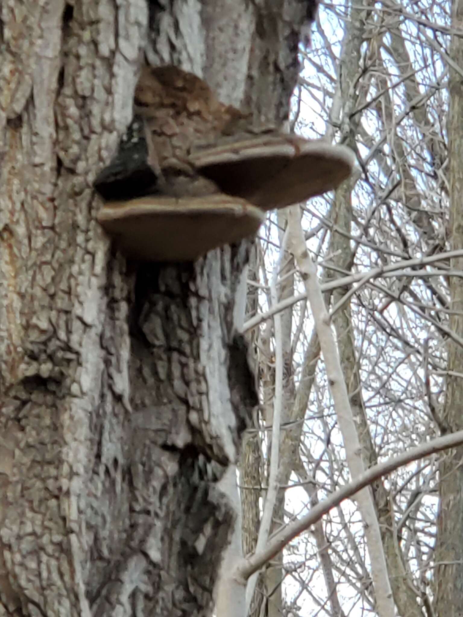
Operator: Which is further off, the surface at [214, 72] or the brown fungus cap seen at [177, 224]? Tell me briefly.
Robot: The surface at [214, 72] sits farther back.
Operator: i need the depth for the surface at [74, 367]
Tell me briefly.
Robot: It's 1.25 m away.
Operator: At what distance from the camera does the surface at [102, 445] appear? Tell me briefly.
Robot: Approximately 1.28 m.
Operator: Compute the norm of the vector from the surface at [214, 72] to the brown fungus cap seen at [177, 224]. Tell me briefly.
Robot: roughly 0.26 m
Operator: Can you estimate how far the surface at [102, 445] is from the surface at [74, 367]? Tell me briefly.
Robot: It's about 0.08 m.
Operator: Does the surface at [75, 270] sit beyond the 0.6 m mark from the camera? (yes/no)
Robot: Yes.
